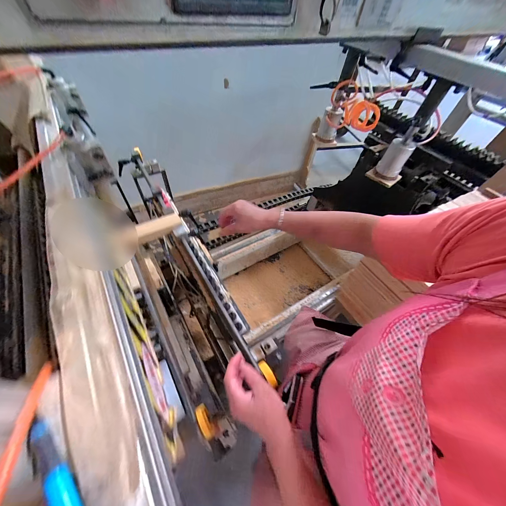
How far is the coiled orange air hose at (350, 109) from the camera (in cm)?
83.7
